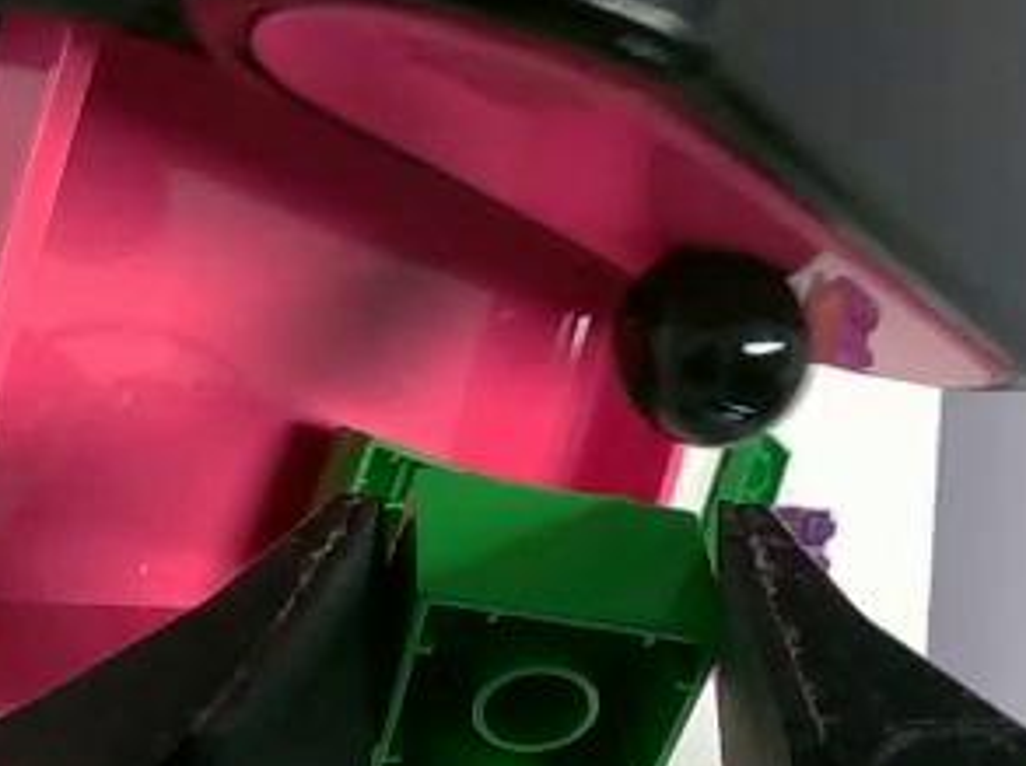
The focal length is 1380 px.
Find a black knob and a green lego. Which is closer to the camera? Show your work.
Black knob: at (716, 348), depth ≈ 19.8 cm
Green lego: at (562, 645), depth ≈ 14.2 cm
Comparison: 14.2 < 19.8
Closer to the camera: green lego
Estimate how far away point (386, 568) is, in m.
0.142
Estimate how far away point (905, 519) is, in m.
0.713
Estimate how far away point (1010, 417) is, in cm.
78.1
